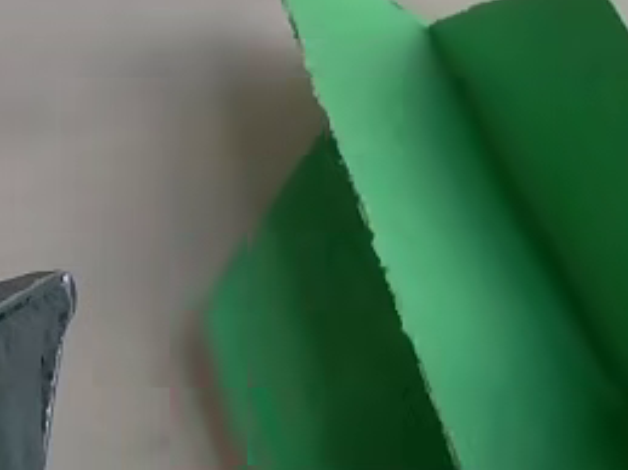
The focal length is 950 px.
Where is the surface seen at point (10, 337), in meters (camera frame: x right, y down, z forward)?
(-0.027, 0.009, 0.087)

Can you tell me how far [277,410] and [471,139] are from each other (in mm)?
55

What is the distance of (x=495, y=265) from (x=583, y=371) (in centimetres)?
1.9

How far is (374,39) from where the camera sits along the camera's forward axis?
0.159m

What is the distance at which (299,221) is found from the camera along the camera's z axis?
180 mm

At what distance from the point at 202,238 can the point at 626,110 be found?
0.085 metres

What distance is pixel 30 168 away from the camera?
21.4 cm

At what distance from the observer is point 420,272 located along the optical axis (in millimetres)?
124

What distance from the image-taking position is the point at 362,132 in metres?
0.139

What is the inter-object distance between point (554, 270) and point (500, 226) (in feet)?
0.034

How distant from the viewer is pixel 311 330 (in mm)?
166

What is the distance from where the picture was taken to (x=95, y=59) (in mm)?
228

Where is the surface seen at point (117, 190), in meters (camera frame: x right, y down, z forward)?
(-0.041, -0.009, 0.200)

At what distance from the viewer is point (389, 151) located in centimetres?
14.0

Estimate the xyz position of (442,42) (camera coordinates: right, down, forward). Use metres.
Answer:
(0.023, -0.034, 0.169)

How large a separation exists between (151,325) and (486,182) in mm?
68

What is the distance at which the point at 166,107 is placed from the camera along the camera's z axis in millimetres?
209
